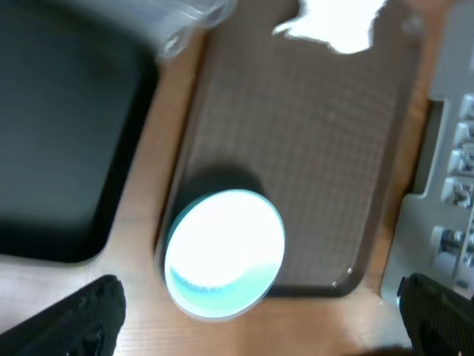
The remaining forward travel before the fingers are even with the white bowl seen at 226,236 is 0.202 m.
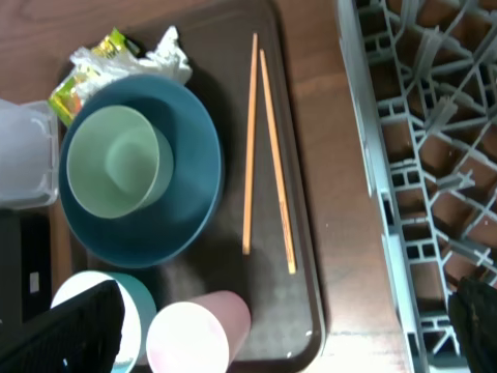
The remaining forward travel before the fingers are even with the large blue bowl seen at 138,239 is 0.247 m.
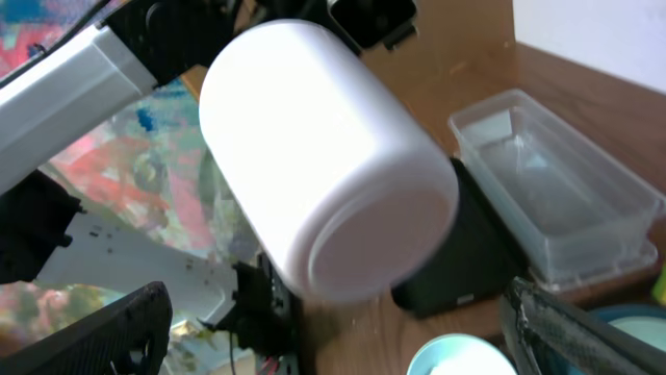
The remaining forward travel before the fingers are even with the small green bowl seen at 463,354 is 0.207 m.
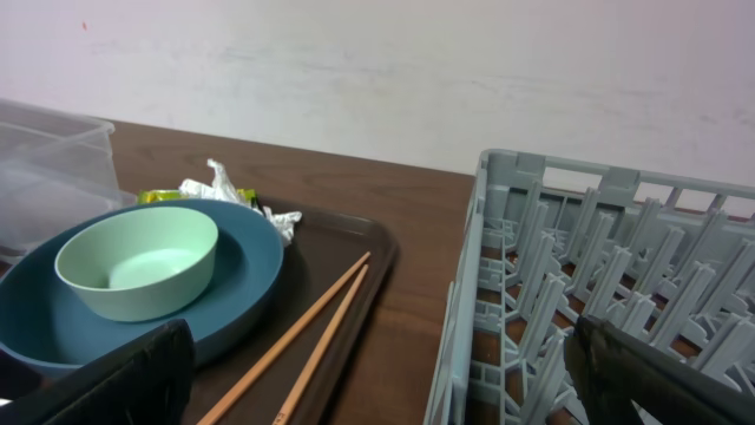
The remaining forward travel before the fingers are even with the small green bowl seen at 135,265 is 0.229 m.
